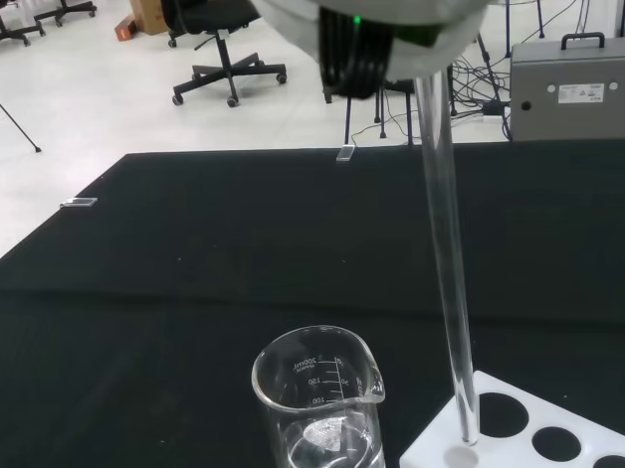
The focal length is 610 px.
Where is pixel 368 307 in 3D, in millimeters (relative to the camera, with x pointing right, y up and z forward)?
(48, -64, 522)

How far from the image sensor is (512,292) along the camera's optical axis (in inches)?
20.14

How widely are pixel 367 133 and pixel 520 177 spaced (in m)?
1.974

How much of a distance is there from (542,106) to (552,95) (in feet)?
0.156

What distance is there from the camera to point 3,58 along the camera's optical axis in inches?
195.83

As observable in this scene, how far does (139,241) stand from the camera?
2.234 feet

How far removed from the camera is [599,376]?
1.386 ft

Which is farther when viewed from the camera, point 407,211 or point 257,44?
point 257,44

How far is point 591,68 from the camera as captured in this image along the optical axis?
192.0 centimetres

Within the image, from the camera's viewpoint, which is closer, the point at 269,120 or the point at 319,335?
the point at 319,335

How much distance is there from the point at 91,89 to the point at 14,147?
0.830 m

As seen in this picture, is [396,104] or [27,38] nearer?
[396,104]

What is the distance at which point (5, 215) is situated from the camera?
8.191ft

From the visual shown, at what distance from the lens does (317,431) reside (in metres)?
0.342

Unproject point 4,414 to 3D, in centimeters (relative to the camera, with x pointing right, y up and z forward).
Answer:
(-23.9, -14.1, 47.7)

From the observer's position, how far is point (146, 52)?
4.426 meters

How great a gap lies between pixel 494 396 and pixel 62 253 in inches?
20.70

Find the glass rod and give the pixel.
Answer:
(447,265)
